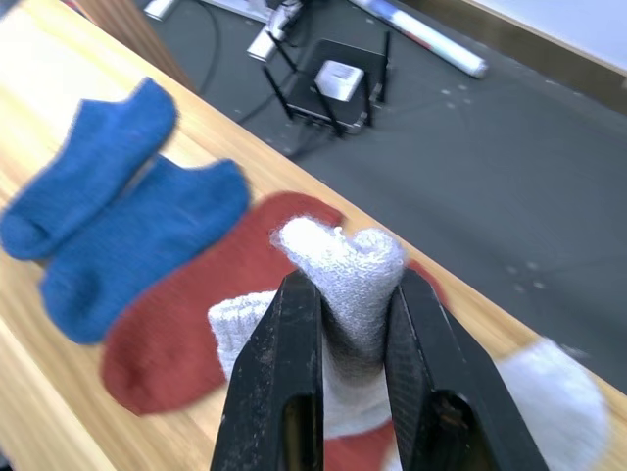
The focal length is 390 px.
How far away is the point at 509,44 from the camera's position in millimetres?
1002

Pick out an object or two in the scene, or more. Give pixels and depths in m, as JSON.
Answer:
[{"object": "light grey sock", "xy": [341, 253], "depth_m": 0.076}]

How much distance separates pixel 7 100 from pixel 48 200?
0.151 meters

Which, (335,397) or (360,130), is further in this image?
(360,130)

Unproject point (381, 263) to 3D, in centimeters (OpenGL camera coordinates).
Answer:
(1.3, -0.5, -7.5)

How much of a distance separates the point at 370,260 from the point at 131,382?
24.6 centimetres

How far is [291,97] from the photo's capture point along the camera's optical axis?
3.409 ft

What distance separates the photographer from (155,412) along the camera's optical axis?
0.255 m

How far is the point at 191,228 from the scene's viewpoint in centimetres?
29.0

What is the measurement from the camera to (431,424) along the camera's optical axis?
0.207ft

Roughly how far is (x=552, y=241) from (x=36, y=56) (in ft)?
3.167

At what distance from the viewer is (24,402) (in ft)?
0.918

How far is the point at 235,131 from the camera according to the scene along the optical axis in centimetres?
31.6

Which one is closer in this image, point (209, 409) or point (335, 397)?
point (335, 397)

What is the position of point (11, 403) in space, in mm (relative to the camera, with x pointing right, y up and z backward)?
(-227, -124, -282)

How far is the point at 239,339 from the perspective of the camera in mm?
106

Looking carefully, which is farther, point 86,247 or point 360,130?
point 360,130

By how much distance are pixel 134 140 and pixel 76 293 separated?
0.134 metres
